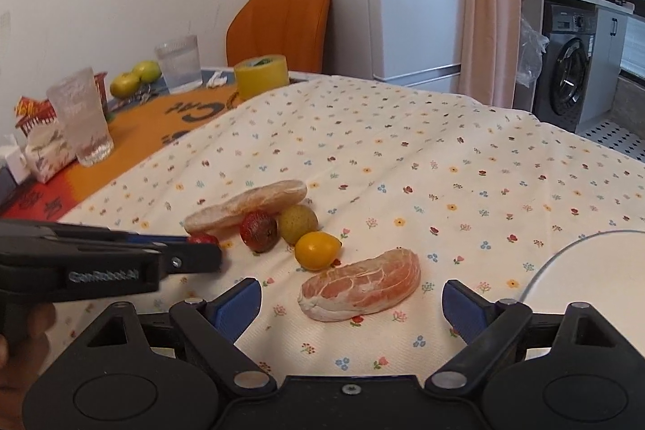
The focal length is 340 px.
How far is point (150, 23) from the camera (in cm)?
90.5
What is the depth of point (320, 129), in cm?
35.7
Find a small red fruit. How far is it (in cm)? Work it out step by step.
Pixel: (257, 229)
Endpoints: (245, 216), (273, 245)
Size in pixels = sqrt((273 - 245)**2 + (245 - 216)**2) = 40 px
Real size ~ 2.7 cm
Distance = focal length * real size / size in pixels = 340 * 2.7 / 40 = 23.0 cm
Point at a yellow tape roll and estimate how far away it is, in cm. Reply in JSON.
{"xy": [263, 74], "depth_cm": 43.8}
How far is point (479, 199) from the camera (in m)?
0.251
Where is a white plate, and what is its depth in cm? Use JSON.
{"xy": [630, 274], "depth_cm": 14.9}
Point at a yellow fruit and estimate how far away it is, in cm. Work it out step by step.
Pixel: (315, 251)
Endpoints: (297, 241), (334, 259)
Size in pixels = sqrt((334 - 297)**2 + (259 - 241)**2) = 41 px
Real size ~ 2.5 cm
Distance = focal length * real size / size in pixels = 340 * 2.5 / 41 = 20.7 cm
